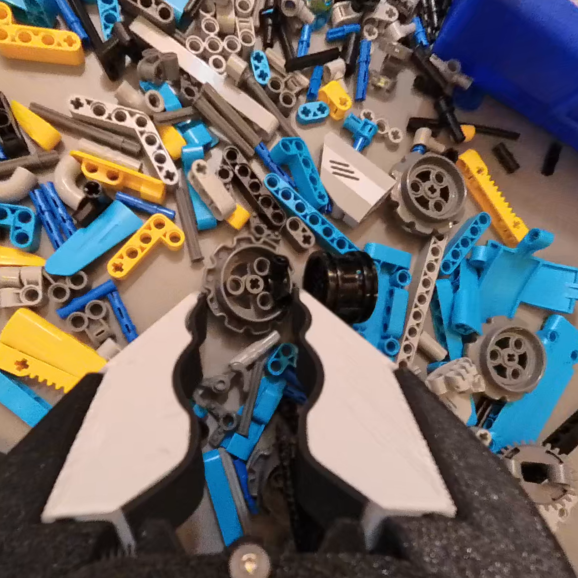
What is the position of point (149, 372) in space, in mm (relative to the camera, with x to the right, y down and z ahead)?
(-35, 22, 87)

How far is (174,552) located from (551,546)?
59 mm

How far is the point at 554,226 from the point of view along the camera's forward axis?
216 millimetres

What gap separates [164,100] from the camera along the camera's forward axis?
0.155 metres

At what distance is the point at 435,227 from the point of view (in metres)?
0.180

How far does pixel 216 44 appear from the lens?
16.8 cm

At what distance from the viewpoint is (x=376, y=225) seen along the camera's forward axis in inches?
7.26

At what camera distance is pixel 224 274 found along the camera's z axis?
0.476 feet

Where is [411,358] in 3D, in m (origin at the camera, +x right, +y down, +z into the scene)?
(0.055, 0.033, 0.171)

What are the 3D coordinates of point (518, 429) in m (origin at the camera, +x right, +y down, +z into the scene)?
(0.109, 0.069, 0.180)

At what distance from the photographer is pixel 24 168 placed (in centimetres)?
13.8

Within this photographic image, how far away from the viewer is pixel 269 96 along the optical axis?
174 millimetres

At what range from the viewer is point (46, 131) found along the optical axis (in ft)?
0.457

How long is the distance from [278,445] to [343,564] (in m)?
0.093
